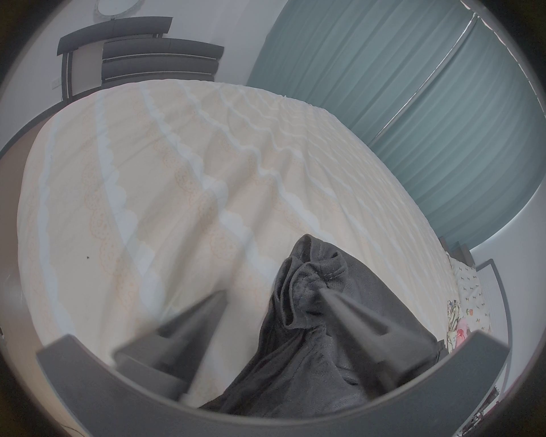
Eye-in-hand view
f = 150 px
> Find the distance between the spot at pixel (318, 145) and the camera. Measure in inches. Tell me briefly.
13.2 inches from the camera.
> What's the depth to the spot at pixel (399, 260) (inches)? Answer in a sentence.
The depth is 9.0 inches.
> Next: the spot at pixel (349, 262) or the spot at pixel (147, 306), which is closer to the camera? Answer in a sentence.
Pretty sure it's the spot at pixel (147, 306).
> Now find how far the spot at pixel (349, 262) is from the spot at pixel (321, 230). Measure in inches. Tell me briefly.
Roughly 1.9 inches.
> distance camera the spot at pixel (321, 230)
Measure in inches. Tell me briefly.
6.5 inches, roughly.
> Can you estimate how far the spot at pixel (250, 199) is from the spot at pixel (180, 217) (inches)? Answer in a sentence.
They're about 2.6 inches apart.
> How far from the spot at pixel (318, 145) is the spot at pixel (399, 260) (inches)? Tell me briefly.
Looks like 12.4 inches.
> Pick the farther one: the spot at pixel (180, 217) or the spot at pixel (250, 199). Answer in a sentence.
My answer is the spot at pixel (250, 199).
